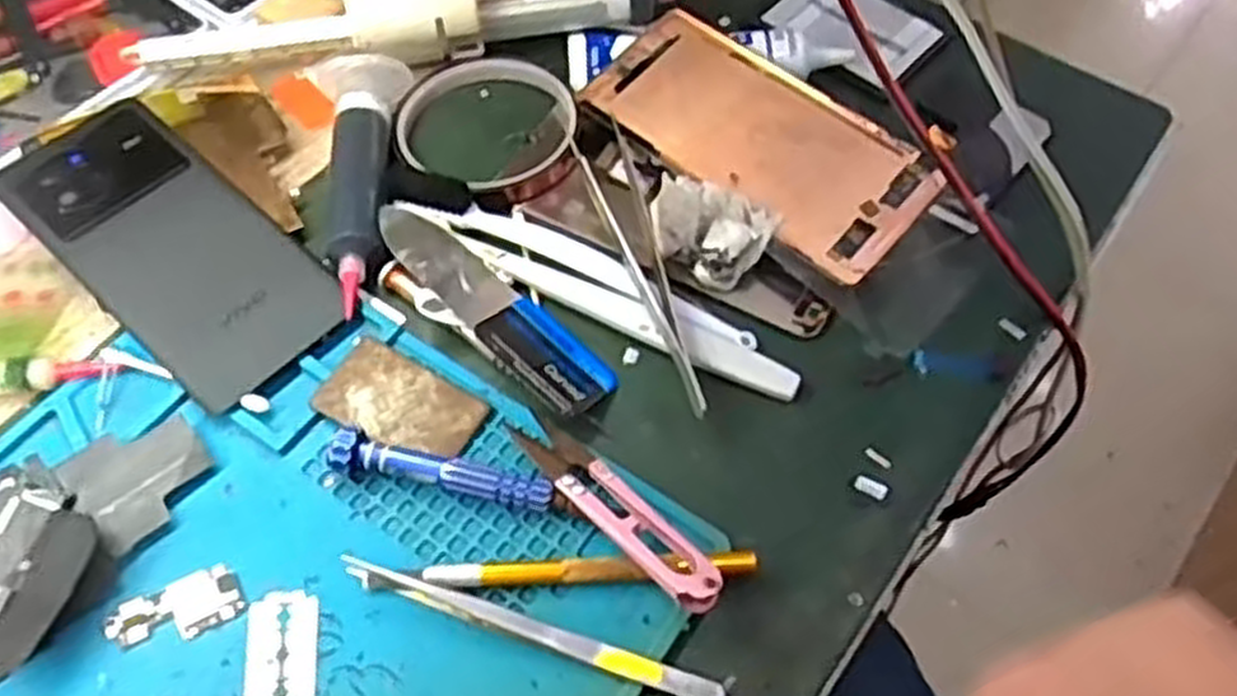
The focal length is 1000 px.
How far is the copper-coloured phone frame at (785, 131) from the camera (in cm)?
45.1
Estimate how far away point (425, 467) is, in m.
0.361
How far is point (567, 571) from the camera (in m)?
0.345
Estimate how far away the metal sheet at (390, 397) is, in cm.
38.8
